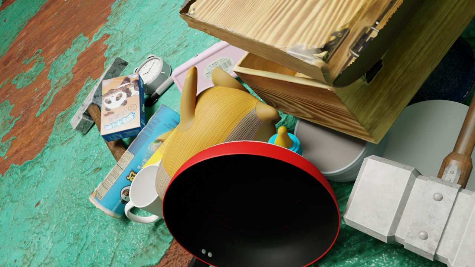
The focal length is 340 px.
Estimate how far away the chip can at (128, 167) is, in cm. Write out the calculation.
Edge pixels: (171, 108), (103, 210)
Real size parallel to the image plane ≈ 24.1 cm
Apparent size = √((171 - 103)² + (210 - 108)²) = 123 px
Distance from the camera = focal length × real size / apparent size = 340 × 24.1 / 123 = 66.6 cm
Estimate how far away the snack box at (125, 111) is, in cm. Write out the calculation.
Edge pixels: (121, 76), (121, 139)
Real size parallel to the image plane ≈ 13.9 cm
Apparent size = 139 - 76 = 63 px
Distance from the camera = focal length × real size / apparent size = 340 × 13.9 / 63 = 75.0 cm
